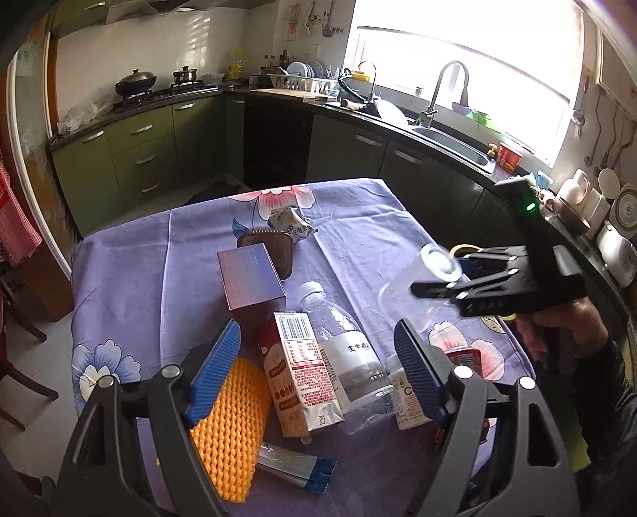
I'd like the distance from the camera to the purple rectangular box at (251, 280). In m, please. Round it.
The depth is 0.23 meters.

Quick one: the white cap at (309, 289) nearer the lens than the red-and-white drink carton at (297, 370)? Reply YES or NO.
NO

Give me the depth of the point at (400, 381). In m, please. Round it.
About 0.21 meters from the camera.

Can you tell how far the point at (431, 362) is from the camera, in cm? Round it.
The depth is 8 centimeters.

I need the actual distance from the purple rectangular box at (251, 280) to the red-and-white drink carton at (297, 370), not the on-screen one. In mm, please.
93 millimeters

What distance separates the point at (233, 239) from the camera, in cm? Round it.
About 37 centimeters from the camera.

